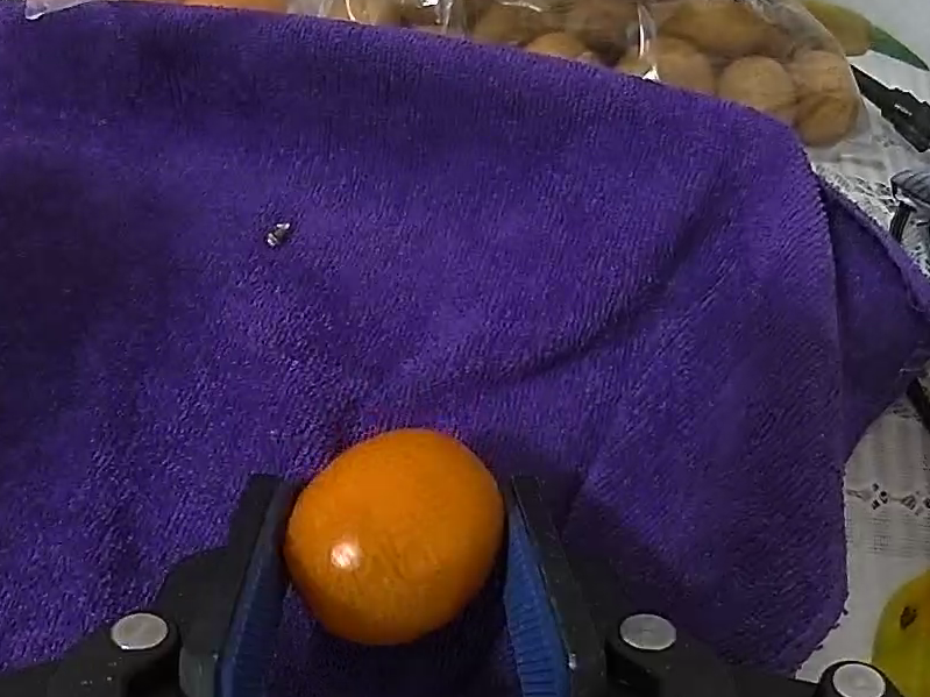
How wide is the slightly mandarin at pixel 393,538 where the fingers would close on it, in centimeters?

Approximately 3.4 centimeters.

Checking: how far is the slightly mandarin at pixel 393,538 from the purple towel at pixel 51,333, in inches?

I'd say 3.7 inches.

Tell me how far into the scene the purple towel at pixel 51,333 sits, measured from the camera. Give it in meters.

Maybe 0.148 meters.

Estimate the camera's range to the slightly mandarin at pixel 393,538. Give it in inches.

I'd estimate 3.9 inches.

